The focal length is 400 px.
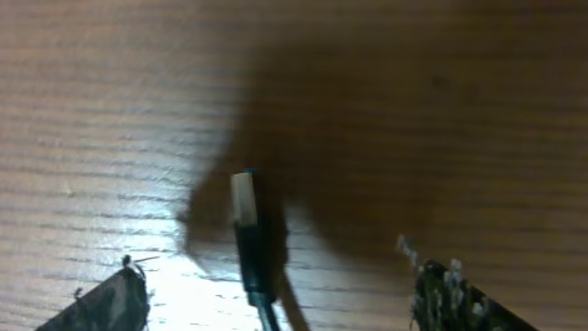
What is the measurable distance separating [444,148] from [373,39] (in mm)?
33

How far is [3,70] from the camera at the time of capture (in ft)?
0.352

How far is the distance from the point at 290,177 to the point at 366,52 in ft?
0.123

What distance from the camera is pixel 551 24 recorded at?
0.100m

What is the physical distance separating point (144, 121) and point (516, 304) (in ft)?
0.373

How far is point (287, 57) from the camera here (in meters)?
0.104

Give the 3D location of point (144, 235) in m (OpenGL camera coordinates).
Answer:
(-0.044, -0.020, -0.115)

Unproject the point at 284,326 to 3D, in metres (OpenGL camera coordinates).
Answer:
(-0.003, -0.047, -0.119)

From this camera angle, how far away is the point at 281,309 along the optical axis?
0.118 metres

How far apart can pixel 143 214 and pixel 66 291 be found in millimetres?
37

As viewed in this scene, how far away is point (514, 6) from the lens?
0.099 m

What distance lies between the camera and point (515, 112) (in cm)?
10.4

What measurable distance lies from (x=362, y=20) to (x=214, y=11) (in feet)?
0.123

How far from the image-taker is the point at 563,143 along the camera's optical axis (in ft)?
0.344

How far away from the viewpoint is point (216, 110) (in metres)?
0.107

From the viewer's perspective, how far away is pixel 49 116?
10.9cm

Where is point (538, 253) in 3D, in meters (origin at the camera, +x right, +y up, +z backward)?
(0.065, -0.023, -0.111)

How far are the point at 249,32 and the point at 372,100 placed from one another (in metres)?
0.036
